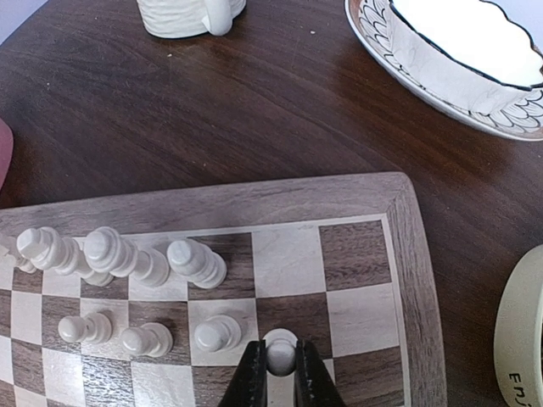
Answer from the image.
Length of the straight line joining the surface at (240,148) and the surface at (97,111)? Answer: Approx. 13.0 cm
Say which is more distant from the camera: the surface at (305,331) or the surface at (302,150). Answer: The surface at (302,150)
What distance separates the surface at (97,111) from the camera? Answer: Approx. 19.4 cm
From this vantage point, how far off is the surface at (499,312)? Answer: Approx. 13.0 cm
Farther one, the surface at (363,75) or the surface at (274,160)? Answer: The surface at (363,75)
Camera-to-surface at (240,148) range? Answer: Approx. 17.5 cm
Checking: how far is the surface at (274,160) from the surface at (363,75)? Answer: Approx. 10.2 cm
Distance between the surface at (499,312) and the surface at (305,331) please Answer: Approx. 12.6 cm
